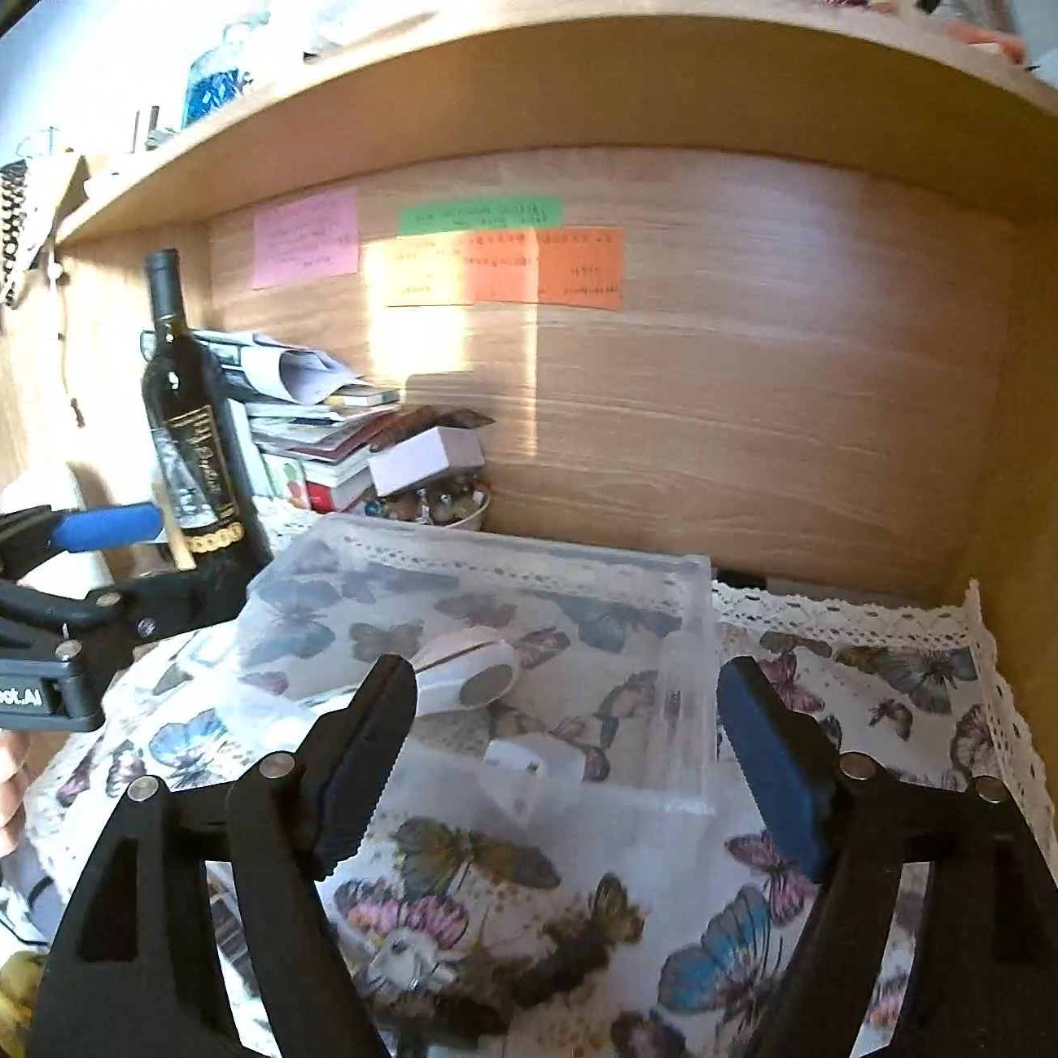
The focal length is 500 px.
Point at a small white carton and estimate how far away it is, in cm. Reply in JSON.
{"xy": [422, 461], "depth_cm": 37.2}
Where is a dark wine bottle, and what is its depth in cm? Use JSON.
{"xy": [192, 422], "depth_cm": 28.5}
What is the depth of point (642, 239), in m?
0.31
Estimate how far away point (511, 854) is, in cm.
19.8
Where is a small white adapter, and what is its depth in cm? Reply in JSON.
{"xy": [531, 762], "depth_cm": 20.3}
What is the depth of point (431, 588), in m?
0.37
